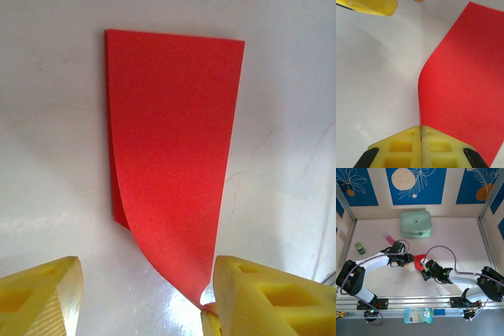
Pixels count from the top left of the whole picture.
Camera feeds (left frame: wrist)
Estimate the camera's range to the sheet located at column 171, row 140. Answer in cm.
Maybe 16.8 centimeters.

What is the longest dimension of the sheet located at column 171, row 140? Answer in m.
Looks like 0.149 meters.

